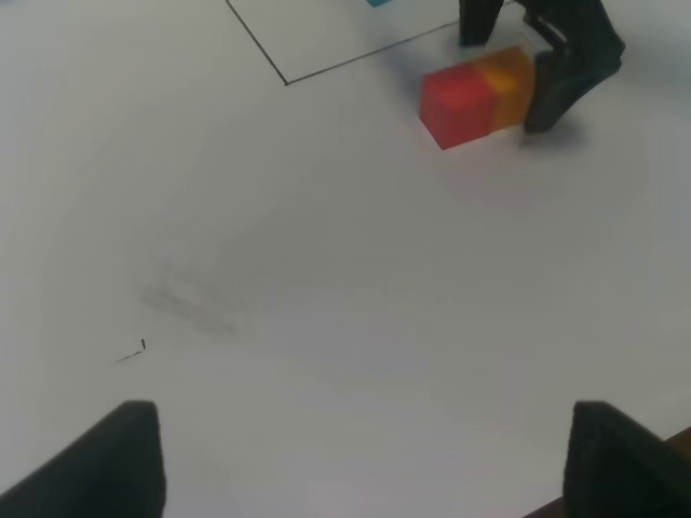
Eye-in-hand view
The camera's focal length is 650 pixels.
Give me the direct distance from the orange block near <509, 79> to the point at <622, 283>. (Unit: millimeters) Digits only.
159
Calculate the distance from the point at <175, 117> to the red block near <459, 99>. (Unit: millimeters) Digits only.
216
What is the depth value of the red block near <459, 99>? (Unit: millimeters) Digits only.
451
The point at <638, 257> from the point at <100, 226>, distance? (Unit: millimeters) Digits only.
348
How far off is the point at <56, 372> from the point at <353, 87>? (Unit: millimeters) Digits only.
296
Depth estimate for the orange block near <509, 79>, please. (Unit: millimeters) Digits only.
454
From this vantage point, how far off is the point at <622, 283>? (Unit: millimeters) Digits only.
397
